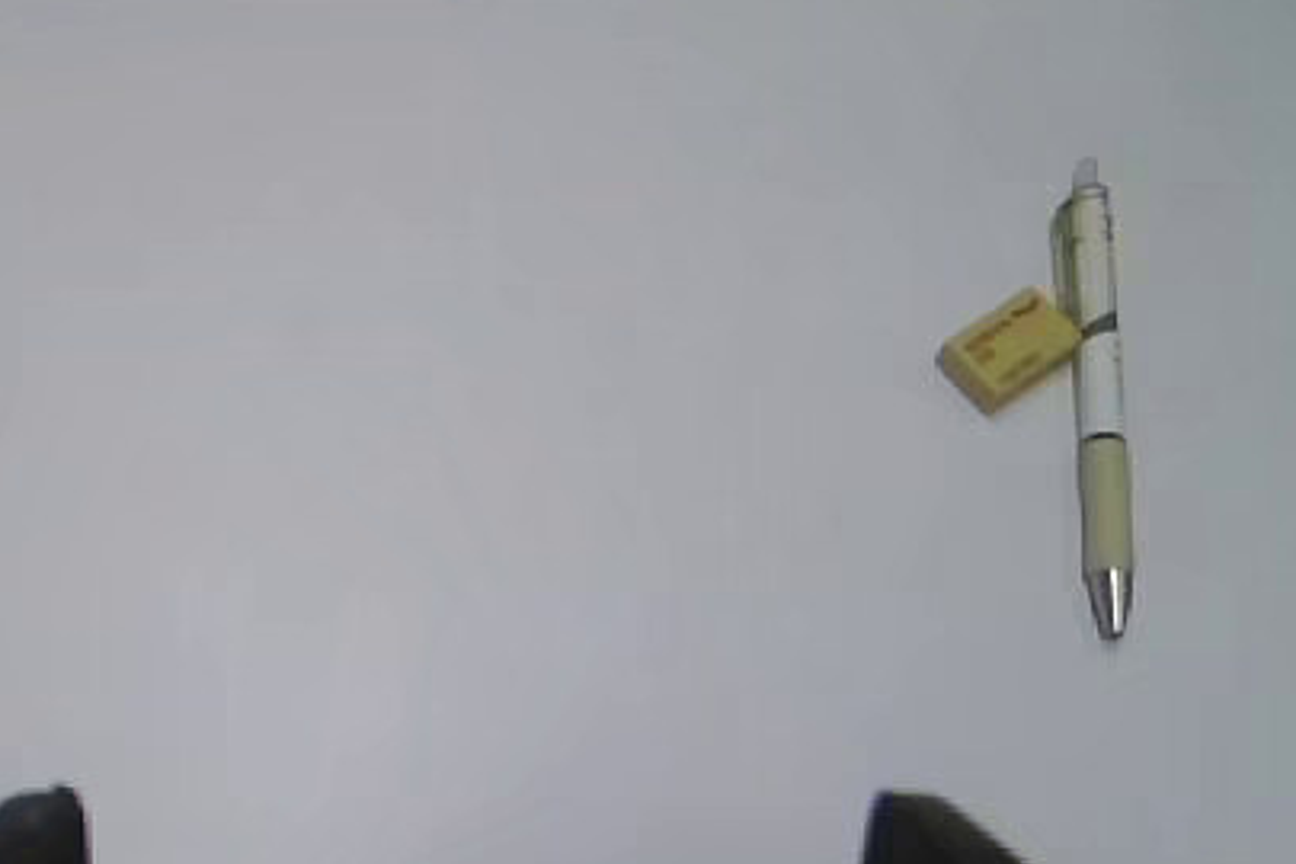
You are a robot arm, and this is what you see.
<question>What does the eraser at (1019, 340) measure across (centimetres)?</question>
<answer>around 2.1 cm</answer>
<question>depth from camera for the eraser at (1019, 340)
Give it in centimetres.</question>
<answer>around 42.1 cm</answer>
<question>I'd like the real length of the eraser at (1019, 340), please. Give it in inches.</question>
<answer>around 1.4 in</answer>
